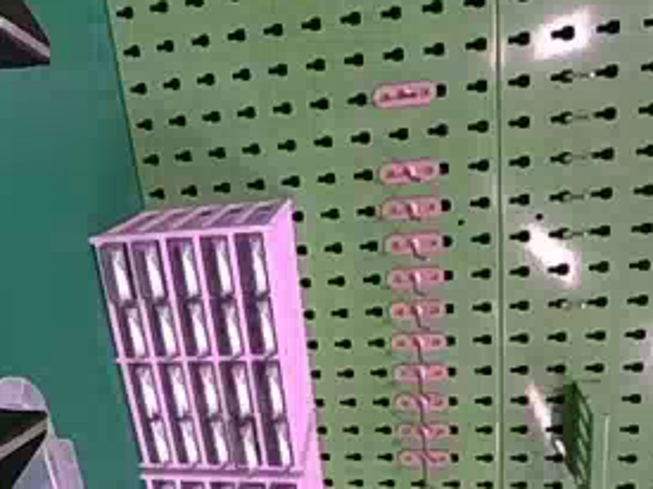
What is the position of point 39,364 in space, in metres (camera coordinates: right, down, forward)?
(-0.290, 0.121, 0.495)

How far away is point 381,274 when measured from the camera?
736 millimetres

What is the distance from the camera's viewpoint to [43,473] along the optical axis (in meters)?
0.311

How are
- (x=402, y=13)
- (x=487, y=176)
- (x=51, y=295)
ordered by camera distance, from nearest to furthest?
(x=51, y=295) → (x=402, y=13) → (x=487, y=176)

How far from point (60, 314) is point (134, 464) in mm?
257

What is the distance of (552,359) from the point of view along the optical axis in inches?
29.54

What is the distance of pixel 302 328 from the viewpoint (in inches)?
29.75

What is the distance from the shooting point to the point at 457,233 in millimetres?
709

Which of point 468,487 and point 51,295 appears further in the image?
point 468,487

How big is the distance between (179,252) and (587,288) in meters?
0.540

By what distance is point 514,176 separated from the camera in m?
0.682

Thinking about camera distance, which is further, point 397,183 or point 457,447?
point 457,447

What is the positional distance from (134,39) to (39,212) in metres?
0.296

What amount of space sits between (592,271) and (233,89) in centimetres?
53.7

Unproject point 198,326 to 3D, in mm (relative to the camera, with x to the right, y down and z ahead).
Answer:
(-156, 99, 611)

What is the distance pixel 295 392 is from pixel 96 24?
0.545m

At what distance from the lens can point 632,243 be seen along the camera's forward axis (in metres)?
0.694

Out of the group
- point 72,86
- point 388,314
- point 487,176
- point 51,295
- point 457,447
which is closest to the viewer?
point 51,295

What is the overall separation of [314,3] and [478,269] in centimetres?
41.2

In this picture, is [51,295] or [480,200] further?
[480,200]

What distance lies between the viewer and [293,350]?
0.684m

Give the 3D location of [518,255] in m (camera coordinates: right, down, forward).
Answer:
(0.257, 0.014, 0.711)

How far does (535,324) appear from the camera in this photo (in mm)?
737
